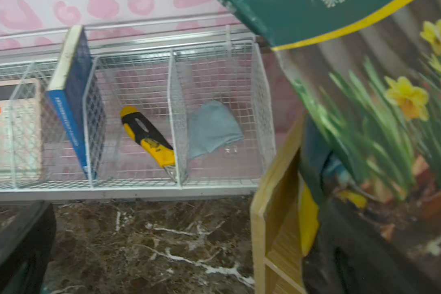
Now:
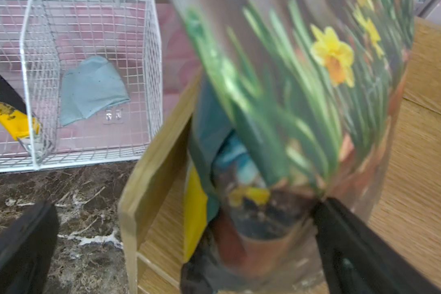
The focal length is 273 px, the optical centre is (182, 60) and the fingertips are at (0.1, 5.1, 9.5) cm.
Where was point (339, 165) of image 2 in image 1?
[414, 177]
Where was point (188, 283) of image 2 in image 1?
[310, 284]
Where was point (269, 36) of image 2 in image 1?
[349, 88]
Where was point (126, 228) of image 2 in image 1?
[257, 228]
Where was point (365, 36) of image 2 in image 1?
out of view
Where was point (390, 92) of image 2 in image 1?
out of view
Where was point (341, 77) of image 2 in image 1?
[414, 114]
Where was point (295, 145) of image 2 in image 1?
[372, 158]
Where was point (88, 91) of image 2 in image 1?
[209, 130]
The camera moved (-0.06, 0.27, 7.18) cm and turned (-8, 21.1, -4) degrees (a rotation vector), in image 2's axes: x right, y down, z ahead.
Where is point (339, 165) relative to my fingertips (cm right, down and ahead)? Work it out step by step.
Same point in image 1: (414, 177)
Lens distortion: small
Corrected for the turn = (414, 177) rotated by (8, -21.1, 4) degrees = (266, 126)
Disparity in x = 266 - 339 = -73 px
Pixels from centre = 266 - 182 = 84 px
Depth = (focal length * move right - pixels from centre * move ahead) / disparity = (273 * (-0.06) - 84 * 7.18) / (-73) = (-16.38 - 603.12) / (-73) = -619.5 / (-73) = 8.5 cm
Right of the camera: about 4.9 cm
Down from the camera: about 3.0 cm
From the fingertips = (right, down, depth) - fingertips = (4.9, 3.0, 8.5) - (0.1, 5.1, 9.5) = (4.8, -2.1, -1.0) cm
Is that point where the fingertips would close? no
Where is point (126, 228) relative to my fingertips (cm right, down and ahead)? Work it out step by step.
Same point in image 1: (257, 228)
Lens distortion: small
Corrected for the turn = (257, 228) rotated by (8, -21.1, 4) degrees = (143, 177)
Disparity in y = 177 - 228 = -51 px
Pixels from centre = 177 - 60 = 117 px
Depth = (focal length * move down - pixels from centre * move ahead) / disparity = (273 * 0.27 - 117 * 7.18) / (-51) = (73.71 - 840.06) / (-51) = -766.35 / (-51) = 15.0 cm
Right of the camera: about -3.1 cm
Down from the camera: about 8.6 cm
From the fingertips = (right, down, depth) - fingertips = (-3.1, 8.6, 15.0) - (0.1, 5.1, 9.5) = (-3.2, 3.5, 5.5) cm
Is that point where the fingertips would close? no
